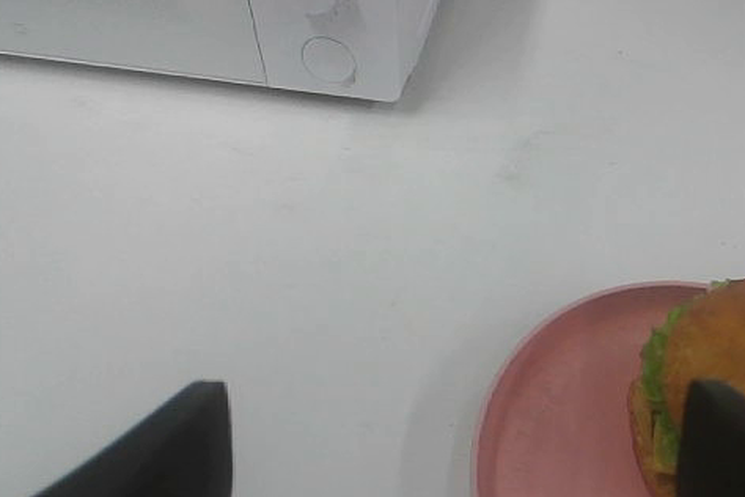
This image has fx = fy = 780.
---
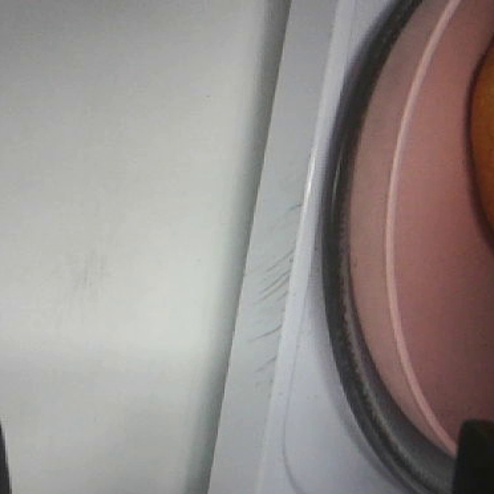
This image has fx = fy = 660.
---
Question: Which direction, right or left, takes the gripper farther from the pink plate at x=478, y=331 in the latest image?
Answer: left

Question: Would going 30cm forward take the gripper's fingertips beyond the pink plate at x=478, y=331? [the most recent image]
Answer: yes

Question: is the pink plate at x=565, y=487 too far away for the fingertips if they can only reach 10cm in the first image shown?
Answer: yes

